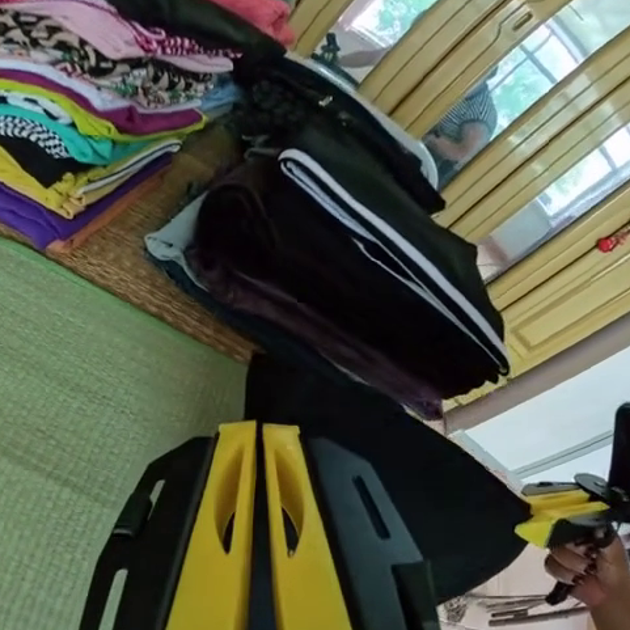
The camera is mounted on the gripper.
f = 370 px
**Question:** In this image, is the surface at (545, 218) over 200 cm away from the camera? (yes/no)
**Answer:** No.

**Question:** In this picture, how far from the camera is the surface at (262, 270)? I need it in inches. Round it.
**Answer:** Approx. 17 in.

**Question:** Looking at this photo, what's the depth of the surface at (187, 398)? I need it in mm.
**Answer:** Approx. 385 mm.

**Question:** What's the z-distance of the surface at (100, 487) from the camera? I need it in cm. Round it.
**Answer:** Approx. 27 cm.

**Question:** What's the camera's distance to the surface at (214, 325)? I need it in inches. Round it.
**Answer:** Approx. 19 in.

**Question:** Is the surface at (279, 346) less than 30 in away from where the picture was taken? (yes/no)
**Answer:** Yes.

